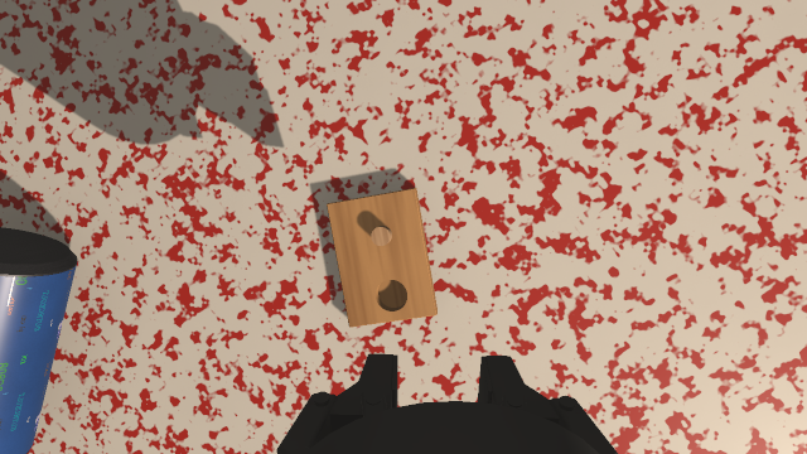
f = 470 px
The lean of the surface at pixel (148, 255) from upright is 90 degrees.
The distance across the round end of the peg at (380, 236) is 1.0 cm.
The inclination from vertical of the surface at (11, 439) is 6 degrees.
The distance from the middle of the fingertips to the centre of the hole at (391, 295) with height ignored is 3.1 cm.
